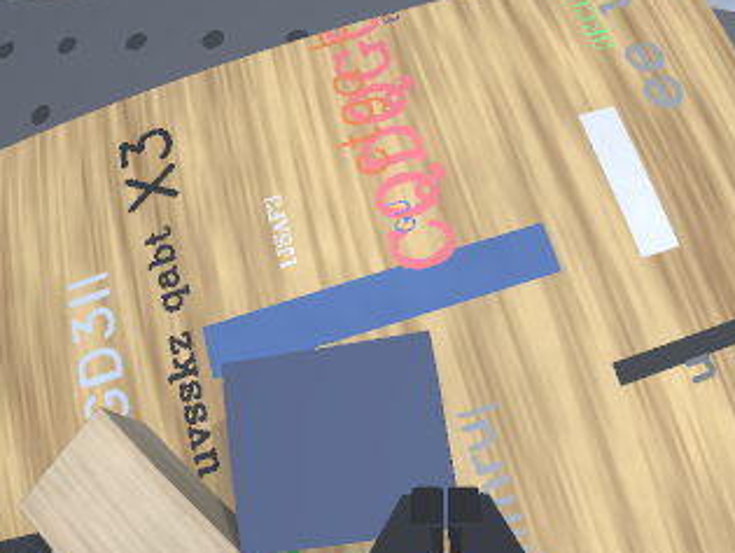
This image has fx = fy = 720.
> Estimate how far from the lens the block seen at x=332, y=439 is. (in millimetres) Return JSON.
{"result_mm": 213}
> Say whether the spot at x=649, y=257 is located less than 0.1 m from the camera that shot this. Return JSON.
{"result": false}
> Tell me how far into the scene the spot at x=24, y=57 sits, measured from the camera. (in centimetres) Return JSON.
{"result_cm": 34.7}
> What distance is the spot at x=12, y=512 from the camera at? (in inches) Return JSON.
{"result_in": 10.4}
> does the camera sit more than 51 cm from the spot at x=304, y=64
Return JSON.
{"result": false}
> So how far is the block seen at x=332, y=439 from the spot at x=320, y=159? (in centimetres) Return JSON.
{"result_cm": 13.0}
